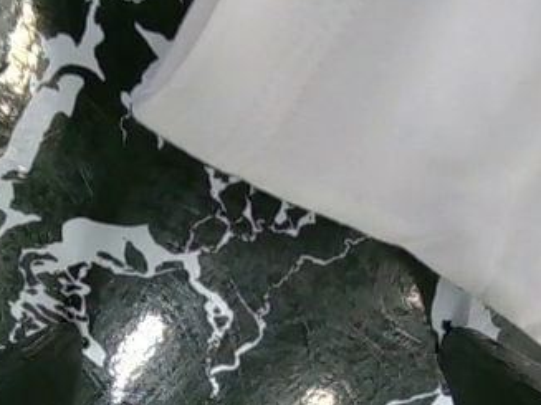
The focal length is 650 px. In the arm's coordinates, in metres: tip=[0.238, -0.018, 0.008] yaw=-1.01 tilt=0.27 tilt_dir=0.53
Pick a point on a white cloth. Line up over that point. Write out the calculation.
White cloth: at (518, 66)
Where the gripper would land: (260, 339)
Error right in the picture ≈ 0.045 m
Error up in the picture ≈ 0.065 m
Picture right, in the arm's axes = (cos(yaw), sin(yaw)) = (cos(-1.01), sin(-1.01)) = (0.532, -0.847)
Picture up, in the arm's axes = (-sin(yaw), cos(yaw)) = (0.847, 0.532)
Move = error right × picture right + error up × picture up = 0.045 × (0.532, -0.847) + 0.065 × (0.847, 0.532) = (0.079, -0.004) m
Goal = tip + move = (0.238, -0.018) + (0.079, -0.004) = (0.317, -0.022) m
Distance to move = √(0.079² + (-0.004)²) = 0.079 m
Lined up to begin with (within 0.02 m)? 0.079 ≥ 0.02, so no
